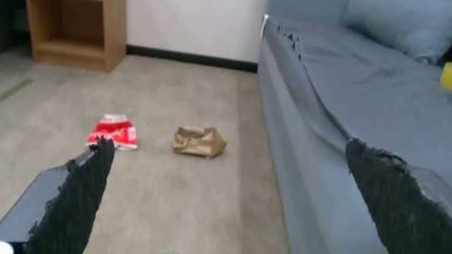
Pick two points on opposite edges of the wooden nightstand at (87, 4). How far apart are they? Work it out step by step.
Real span ≈ 49.2 cm
Endpoints: (27, 5), (125, 4)
Span in the image = √((125 − 27)² + (5 − 4)²) = 98 px
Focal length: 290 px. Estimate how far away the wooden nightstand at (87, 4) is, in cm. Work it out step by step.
Depth = focal length × real span / span in the image = 290 × 49.2 / 98 = 145.6 cm
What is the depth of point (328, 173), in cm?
44.0
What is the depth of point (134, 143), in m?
0.989
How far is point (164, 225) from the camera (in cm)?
73.7
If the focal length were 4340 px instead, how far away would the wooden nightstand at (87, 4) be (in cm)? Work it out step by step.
Depth = focal length × real span / span in the image = 4340 × 49.2 / 98 = 2178.9 cm
